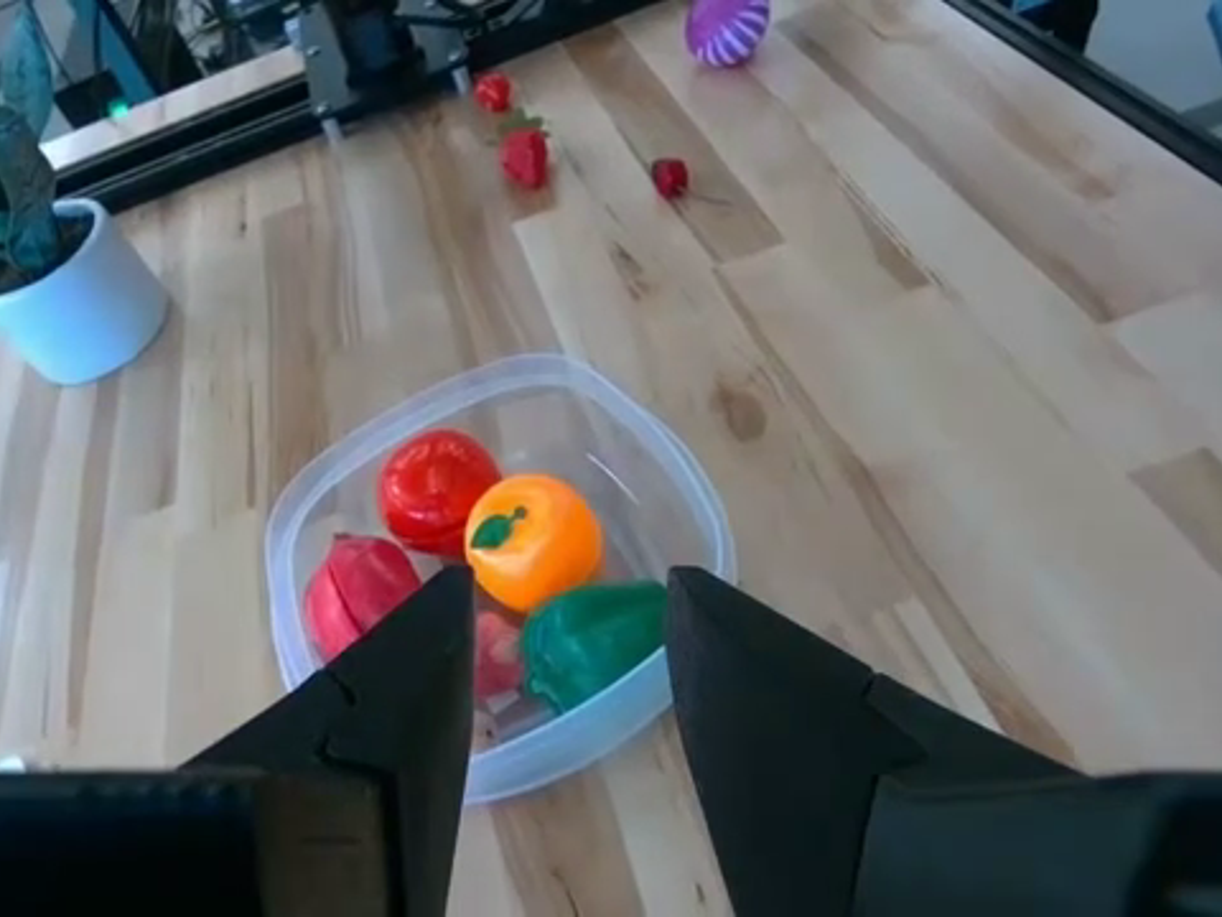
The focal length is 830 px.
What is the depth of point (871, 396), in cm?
36.3
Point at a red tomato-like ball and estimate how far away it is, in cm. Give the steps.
Position in the image: (436, 485)
Opposite edges: (404, 547), (460, 432)
Size in pixels = sqrt((460 - 404)^2 + (547 - 432)^2) = 128 px
True size: about 5.2 cm
Distance = focal length * true size / size in pixels = 830 * 5.2 / 128 = 33.7 cm
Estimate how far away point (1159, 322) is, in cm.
34.5
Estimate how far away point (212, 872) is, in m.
0.04
